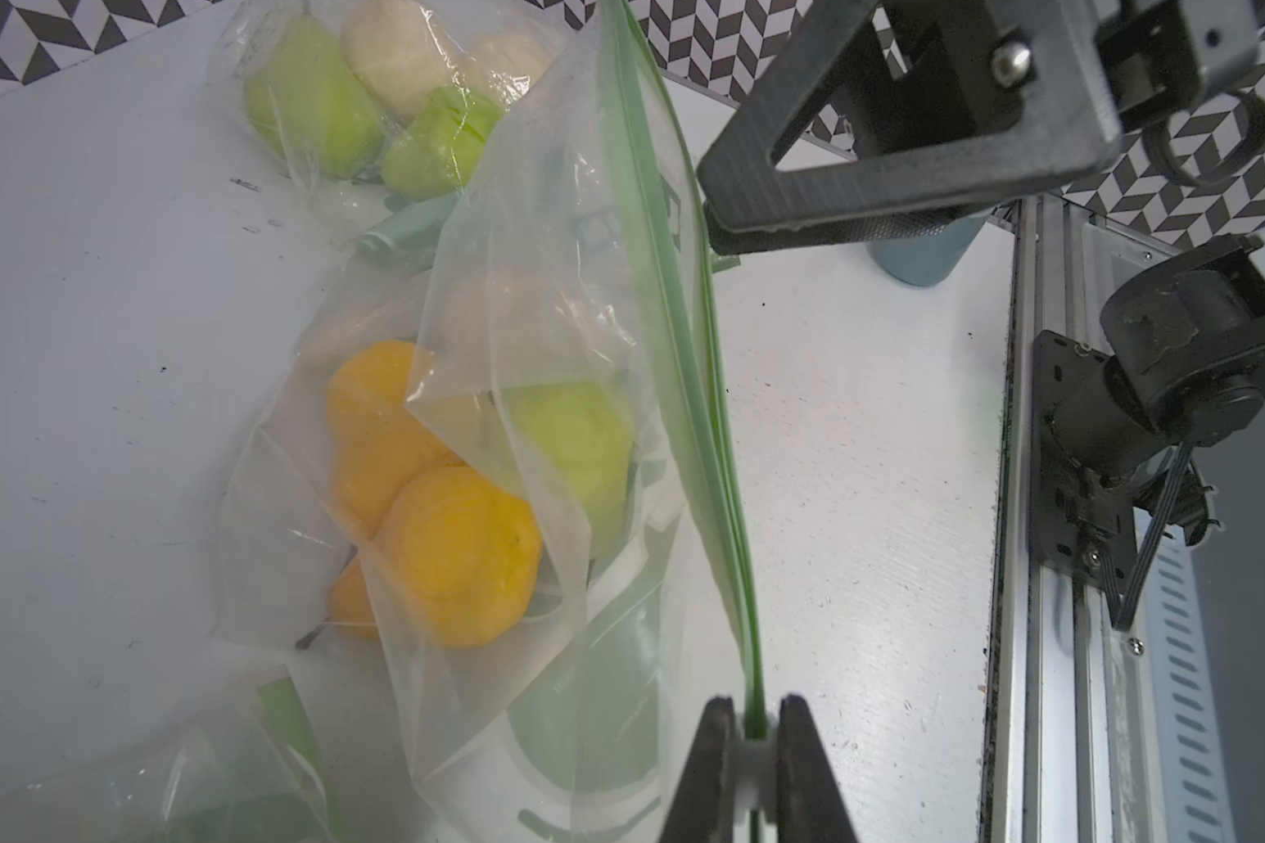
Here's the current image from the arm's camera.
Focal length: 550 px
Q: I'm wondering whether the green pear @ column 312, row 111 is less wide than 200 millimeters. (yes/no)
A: Yes.
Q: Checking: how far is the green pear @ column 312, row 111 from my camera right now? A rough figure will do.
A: About 34 centimeters.
